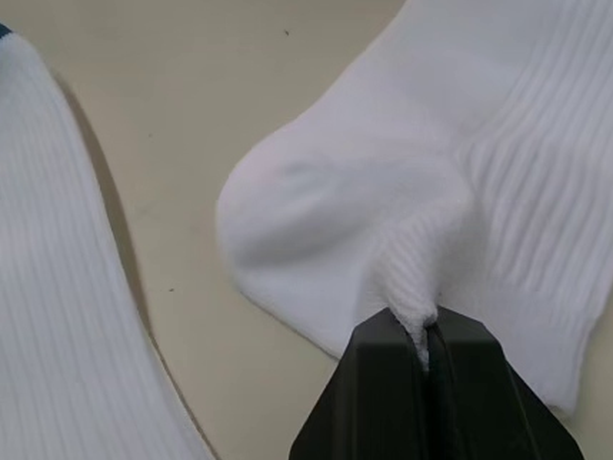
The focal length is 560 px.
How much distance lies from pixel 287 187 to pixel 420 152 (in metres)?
0.030

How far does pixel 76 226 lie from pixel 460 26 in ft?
0.354

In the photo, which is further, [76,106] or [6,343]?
[76,106]

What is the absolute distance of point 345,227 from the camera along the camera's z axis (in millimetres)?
112

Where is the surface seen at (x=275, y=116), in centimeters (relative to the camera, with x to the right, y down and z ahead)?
(-0.8, -2.9, 15.0)

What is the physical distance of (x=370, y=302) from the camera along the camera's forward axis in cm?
10.1

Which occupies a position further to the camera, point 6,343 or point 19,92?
point 19,92

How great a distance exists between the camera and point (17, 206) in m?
0.141

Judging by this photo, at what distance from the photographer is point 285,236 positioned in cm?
11.4

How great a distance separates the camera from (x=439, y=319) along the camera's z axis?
8.3 cm

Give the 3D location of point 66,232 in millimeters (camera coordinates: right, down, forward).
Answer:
(-55, 1, 135)

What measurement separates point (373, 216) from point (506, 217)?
2.8cm

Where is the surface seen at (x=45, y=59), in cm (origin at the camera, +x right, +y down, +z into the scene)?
(-7.3, -4.8, 16.9)

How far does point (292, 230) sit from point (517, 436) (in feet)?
0.210

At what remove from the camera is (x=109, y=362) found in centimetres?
11.8

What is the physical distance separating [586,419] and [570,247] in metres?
0.034

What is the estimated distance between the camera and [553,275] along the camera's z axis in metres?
0.107

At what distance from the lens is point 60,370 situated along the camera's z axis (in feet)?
0.387

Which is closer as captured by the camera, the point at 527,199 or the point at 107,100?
the point at 527,199

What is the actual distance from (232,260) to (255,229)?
0.012 m

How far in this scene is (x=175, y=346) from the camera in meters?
0.119
